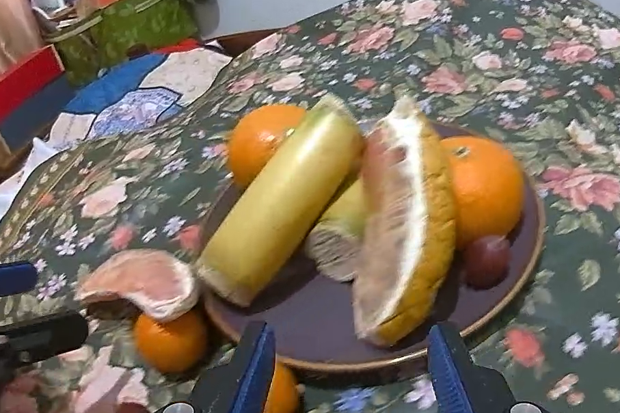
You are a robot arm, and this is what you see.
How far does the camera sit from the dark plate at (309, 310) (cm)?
20.3 centimetres

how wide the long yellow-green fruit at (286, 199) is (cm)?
3.7 centimetres

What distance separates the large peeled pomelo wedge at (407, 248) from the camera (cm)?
15.9 centimetres

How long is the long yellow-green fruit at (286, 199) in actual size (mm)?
108 millimetres

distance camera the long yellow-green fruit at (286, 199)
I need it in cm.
19.9 centimetres

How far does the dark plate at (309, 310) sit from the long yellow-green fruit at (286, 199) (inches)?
2.2 inches

